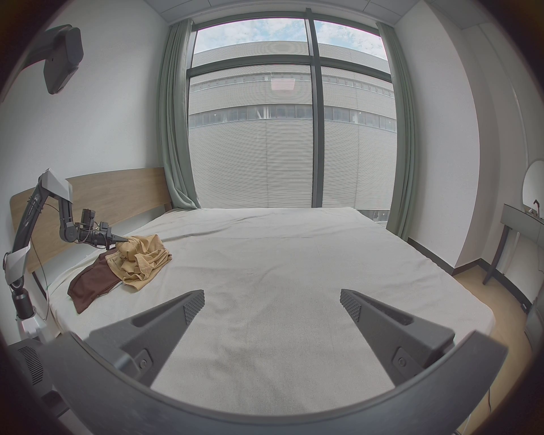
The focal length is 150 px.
For the spot at [346, 132] versus the spot at [354, 201], the deeper object is the spot at [354, 201].
Measured from the camera, the spot at [371, 270] is 49.4 cm away.
Relative to the camera, the spot at [329, 254] is deeper than the spot at [324, 314] by 28.6 cm.
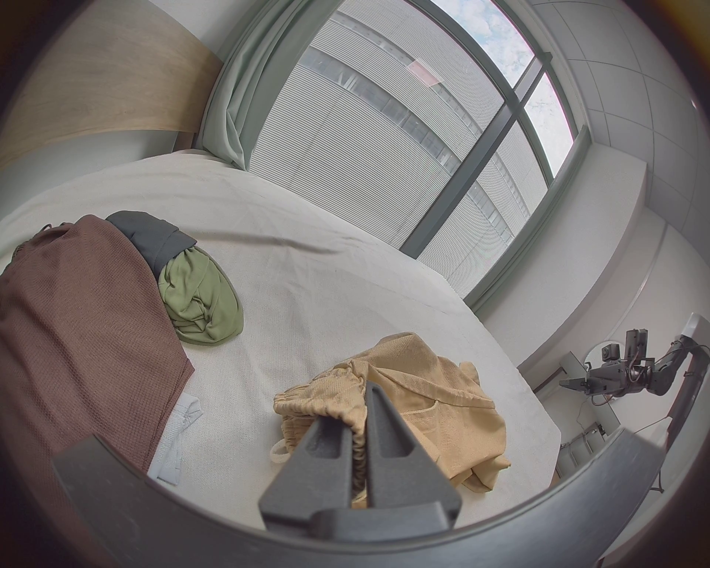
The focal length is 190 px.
For the spot at [432, 219] versus the spot at [450, 427], the deeper object is the spot at [432, 219].
Measured from the camera, the spot at [517, 388] is 58.9 cm away.
Relative to the camera, the spot at [328, 151] is deeper than the spot at [259, 134] by 20.3 cm.
